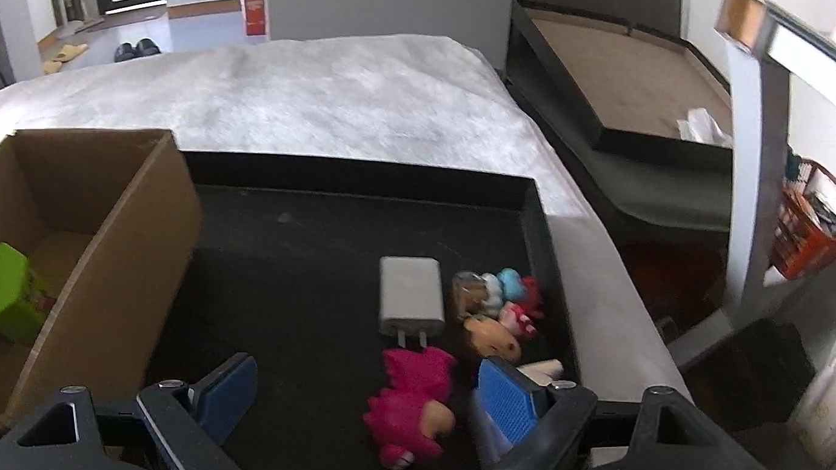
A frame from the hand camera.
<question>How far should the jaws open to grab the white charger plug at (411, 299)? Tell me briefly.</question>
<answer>Somewhere near 0.035 m.</answer>
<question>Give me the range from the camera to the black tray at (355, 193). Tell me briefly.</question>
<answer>Looks like 0.333 m.</answer>
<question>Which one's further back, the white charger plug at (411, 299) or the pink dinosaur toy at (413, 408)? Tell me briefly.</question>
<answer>I think the white charger plug.</answer>
